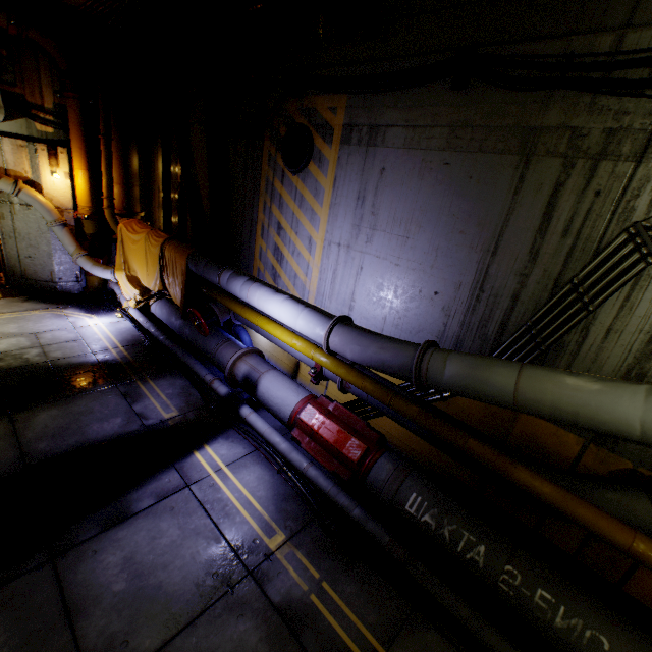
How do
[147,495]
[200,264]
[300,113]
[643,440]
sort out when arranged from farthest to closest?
1. [200,264]
2. [300,113]
3. [147,495]
4. [643,440]

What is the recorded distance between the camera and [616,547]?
2.93m

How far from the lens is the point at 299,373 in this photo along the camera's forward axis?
7191 mm

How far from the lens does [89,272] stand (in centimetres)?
994

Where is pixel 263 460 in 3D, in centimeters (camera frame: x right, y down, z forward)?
(-101, 218, 525)

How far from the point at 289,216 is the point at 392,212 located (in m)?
2.38

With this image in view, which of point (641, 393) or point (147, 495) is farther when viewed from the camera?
point (147, 495)

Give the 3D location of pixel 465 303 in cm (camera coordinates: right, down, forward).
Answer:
(193, -32, 453)

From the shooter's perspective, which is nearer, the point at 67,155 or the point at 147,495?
the point at 147,495

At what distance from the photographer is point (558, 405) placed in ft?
9.59

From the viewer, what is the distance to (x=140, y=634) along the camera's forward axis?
10.1 ft

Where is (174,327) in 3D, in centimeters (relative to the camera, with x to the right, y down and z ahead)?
(-379, 4, 817)

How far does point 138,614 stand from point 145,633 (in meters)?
0.19

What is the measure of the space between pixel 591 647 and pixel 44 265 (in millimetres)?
13236

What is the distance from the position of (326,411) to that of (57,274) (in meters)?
9.36

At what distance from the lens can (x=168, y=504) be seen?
4309 millimetres

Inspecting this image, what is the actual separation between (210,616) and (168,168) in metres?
10.2

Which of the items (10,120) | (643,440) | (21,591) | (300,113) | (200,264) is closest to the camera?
(643,440)

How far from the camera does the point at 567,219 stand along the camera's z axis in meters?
3.62

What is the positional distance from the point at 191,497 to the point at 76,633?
159cm

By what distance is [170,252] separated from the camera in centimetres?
767

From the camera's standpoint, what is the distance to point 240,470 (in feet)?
16.5

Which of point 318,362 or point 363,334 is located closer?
point 363,334
